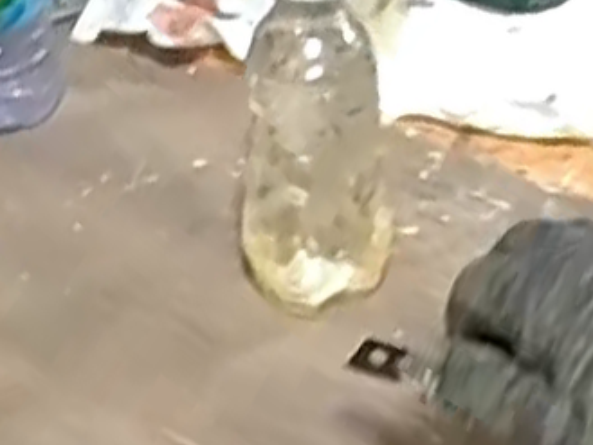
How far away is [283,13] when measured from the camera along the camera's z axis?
462mm

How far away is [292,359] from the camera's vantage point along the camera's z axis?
0.512m

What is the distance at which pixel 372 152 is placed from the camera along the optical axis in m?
0.480

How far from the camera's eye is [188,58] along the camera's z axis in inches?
26.91

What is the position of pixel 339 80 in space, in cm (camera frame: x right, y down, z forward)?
(1.7, -5.5, 46.0)

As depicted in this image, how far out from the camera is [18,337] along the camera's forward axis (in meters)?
0.516

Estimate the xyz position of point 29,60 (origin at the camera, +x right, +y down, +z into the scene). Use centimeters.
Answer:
(-13.8, -8.4, 62.4)

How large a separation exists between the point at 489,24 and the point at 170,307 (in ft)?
0.996

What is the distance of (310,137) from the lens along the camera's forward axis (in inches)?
18.52

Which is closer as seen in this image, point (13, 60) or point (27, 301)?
point (27, 301)

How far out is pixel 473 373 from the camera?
37.8cm

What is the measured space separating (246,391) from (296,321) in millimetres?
46

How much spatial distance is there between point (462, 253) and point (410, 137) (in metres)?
0.085

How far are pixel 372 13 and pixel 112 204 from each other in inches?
7.96

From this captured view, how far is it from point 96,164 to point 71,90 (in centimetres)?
6.9

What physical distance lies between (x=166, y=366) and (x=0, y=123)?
0.659 ft

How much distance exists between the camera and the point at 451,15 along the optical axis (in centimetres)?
72.8

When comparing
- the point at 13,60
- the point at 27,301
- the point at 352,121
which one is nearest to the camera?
the point at 352,121

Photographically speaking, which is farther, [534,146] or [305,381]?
[534,146]

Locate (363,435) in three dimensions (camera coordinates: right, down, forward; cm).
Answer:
(2.6, 8.3, 47.7)

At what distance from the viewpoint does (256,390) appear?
49.6 centimetres

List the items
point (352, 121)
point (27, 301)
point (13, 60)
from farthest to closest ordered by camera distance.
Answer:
point (13, 60), point (27, 301), point (352, 121)
